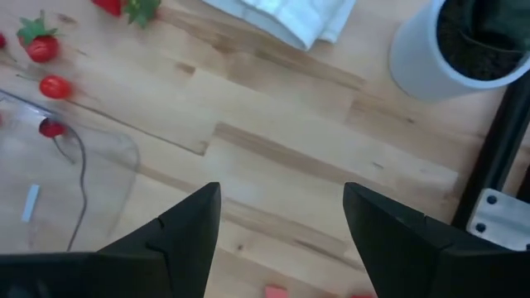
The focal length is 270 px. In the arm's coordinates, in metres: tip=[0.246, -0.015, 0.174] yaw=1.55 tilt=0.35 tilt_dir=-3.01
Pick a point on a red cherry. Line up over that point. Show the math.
Red cherry: pixel (52, 129)
Where the gripper would land: (282, 162)
Error right in the image: about -0.236 m
Error up in the image: about 0.035 m
Image right, in the arm's axes = (cos(yaw), sin(yaw)) = (cos(1.55), sin(1.55)) = (0.021, 1.000)
Image up, in the arm's axes = (-sin(yaw), cos(yaw)) = (-1.000, 0.021)
Move = error right * image right + error up * image up = -0.236 * (0.021, 1.000) + 0.035 * (-1.000, 0.021) = (-0.040, -0.235) m
Goal = tip + move = (0.246, -0.015) + (-0.040, -0.235) = (0.206, -0.250) m
Distance to move = sqrt((-0.040)^2 + (-0.235)^2) = 0.238 m
Already lined up (within 0.02 m)? 0.238 >= 0.02, so no
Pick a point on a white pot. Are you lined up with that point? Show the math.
White pot: pixel (426, 77)
Where the gripper would land: (282, 162)
Error right in the image: about 0.132 m
Error up in the image: about 0.082 m
Image right, in the arm's axes = (cos(yaw), sin(yaw)) = (cos(1.55), sin(1.55)) = (0.021, 1.000)
Image up, in the arm's axes = (-sin(yaw), cos(yaw)) = (-1.000, 0.021)
Move = error right * image right + error up * image up = 0.132 * (0.021, 1.000) + 0.082 * (-1.000, 0.021) = (-0.079, 0.134) m
Goal = tip + move = (0.246, -0.015) + (-0.079, 0.134) = (0.167, 0.119) m
Distance to move = sqrt((-0.079)^2 + 0.134^2) = 0.156 m
Lined up (within 0.02 m)? 0.156 >= 0.02, so no
